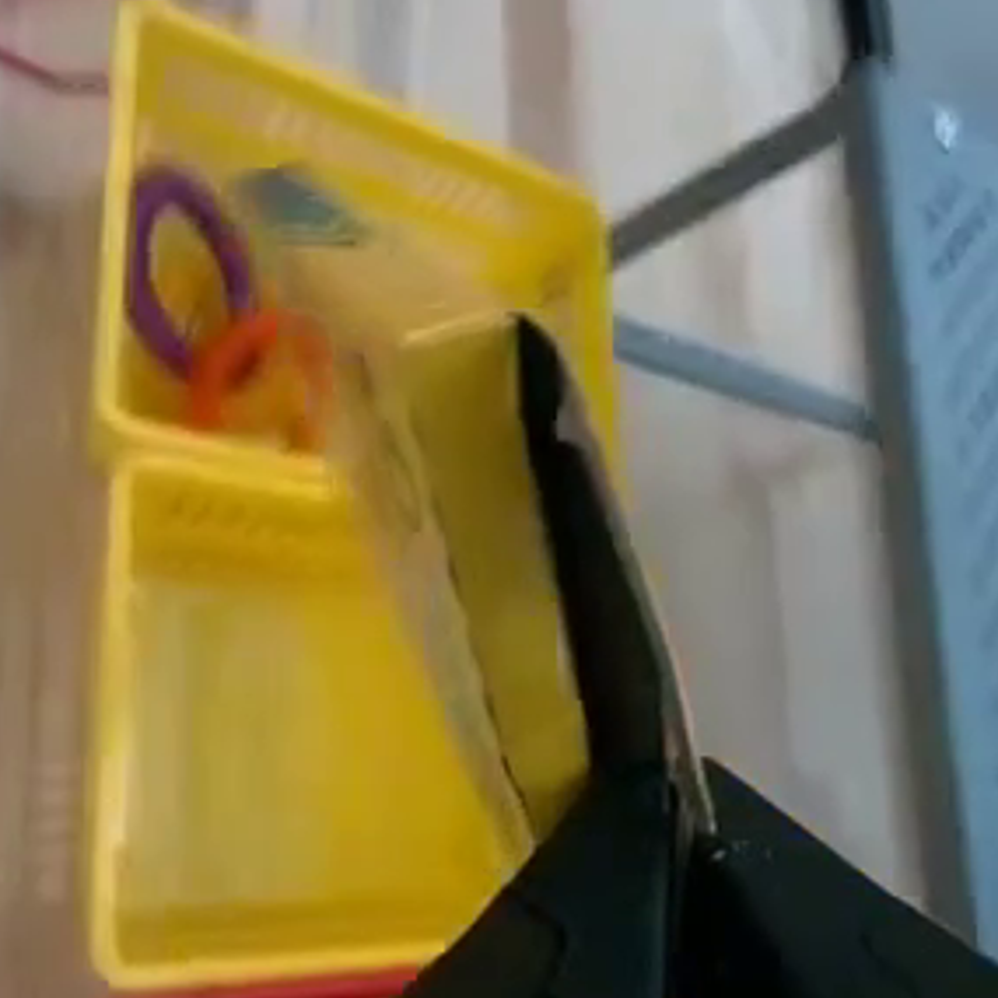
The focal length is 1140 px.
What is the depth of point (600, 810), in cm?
9.1
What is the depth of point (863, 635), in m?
0.501
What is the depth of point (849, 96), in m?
0.296
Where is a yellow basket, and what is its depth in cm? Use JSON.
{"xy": [302, 852], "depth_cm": 31.0}
